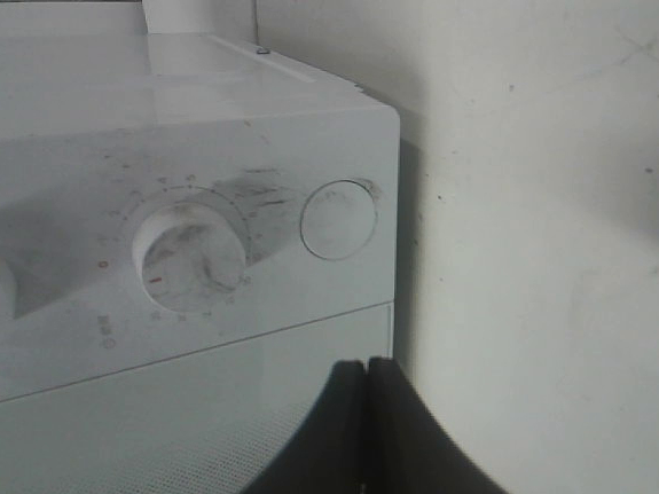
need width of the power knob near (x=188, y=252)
35 millimeters
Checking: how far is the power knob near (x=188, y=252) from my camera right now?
199 millimeters
